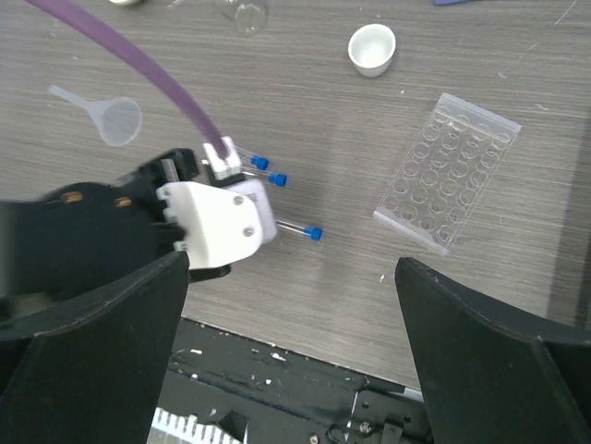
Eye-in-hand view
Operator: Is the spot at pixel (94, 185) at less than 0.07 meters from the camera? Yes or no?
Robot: No
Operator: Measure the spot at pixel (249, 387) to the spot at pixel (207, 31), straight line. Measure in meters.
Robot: 0.416 meters
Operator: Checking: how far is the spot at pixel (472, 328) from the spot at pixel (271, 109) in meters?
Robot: 0.363 meters
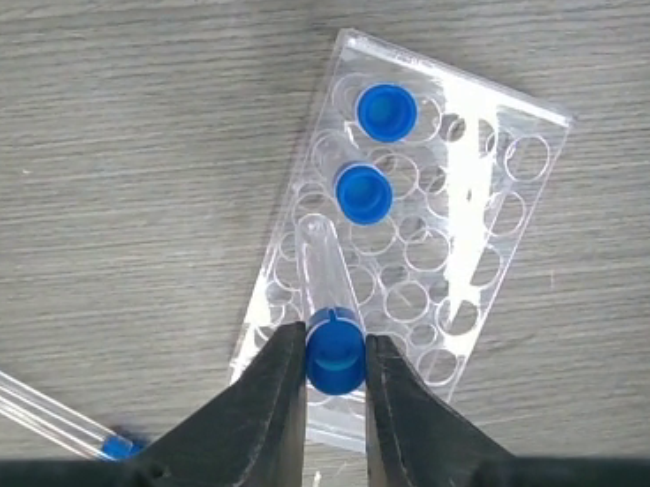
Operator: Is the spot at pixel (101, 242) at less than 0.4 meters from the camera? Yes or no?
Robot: Yes
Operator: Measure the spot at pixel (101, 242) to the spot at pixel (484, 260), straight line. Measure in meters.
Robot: 0.140 meters
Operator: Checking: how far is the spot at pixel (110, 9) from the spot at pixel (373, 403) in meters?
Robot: 0.176 meters
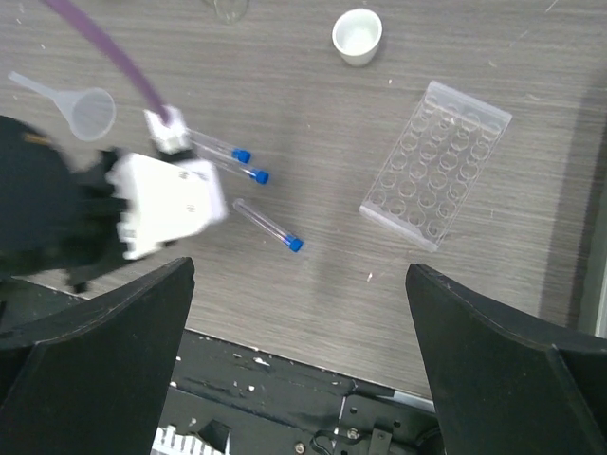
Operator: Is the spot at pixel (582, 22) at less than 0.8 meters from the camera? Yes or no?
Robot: Yes
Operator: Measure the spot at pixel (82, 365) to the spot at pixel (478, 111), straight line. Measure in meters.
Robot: 0.344 meters
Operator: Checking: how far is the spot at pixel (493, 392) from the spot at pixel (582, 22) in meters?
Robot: 0.400 meters
